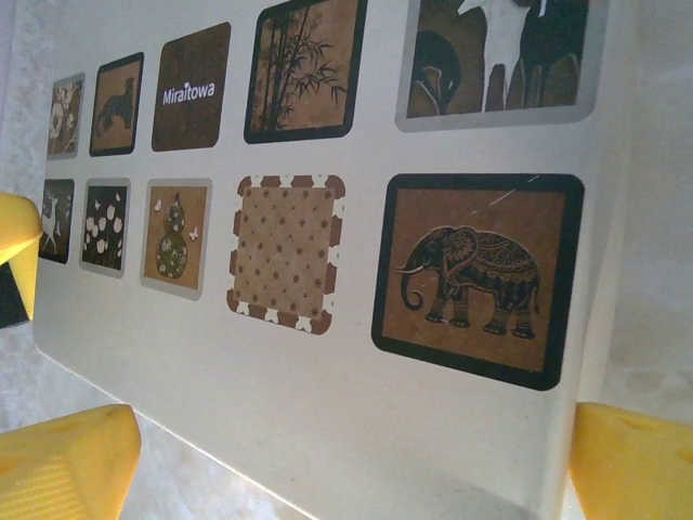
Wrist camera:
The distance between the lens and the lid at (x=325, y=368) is 10 cm.
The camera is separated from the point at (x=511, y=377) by 8 cm.
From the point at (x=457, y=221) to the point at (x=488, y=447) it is 4 cm.
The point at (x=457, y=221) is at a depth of 9 cm.
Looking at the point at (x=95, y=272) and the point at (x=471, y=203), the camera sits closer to the point at (x=471, y=203).
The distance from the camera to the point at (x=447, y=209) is 9 cm.
